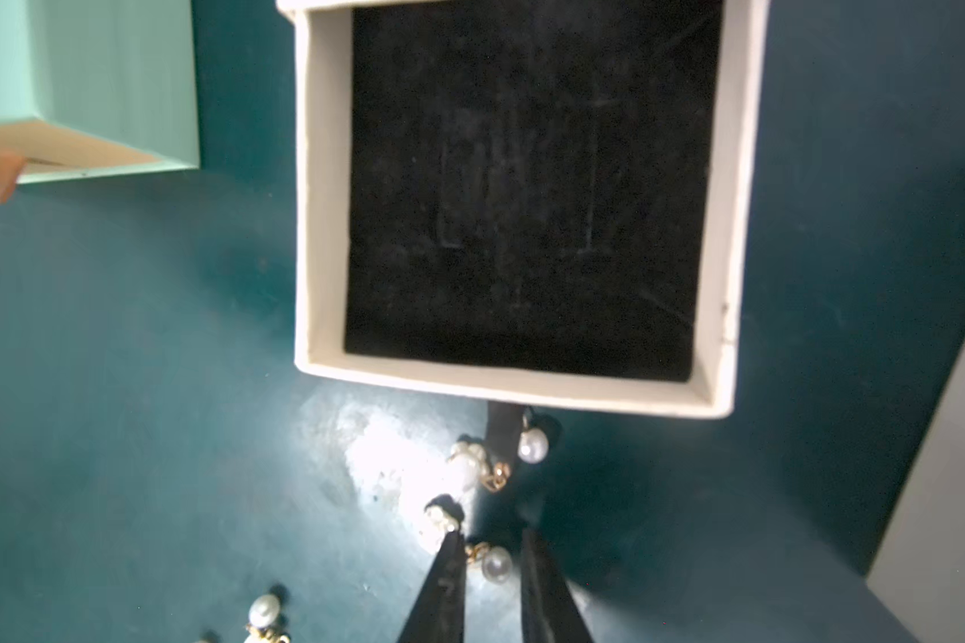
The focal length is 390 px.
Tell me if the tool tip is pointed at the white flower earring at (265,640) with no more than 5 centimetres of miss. No.
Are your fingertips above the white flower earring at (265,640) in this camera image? Yes.
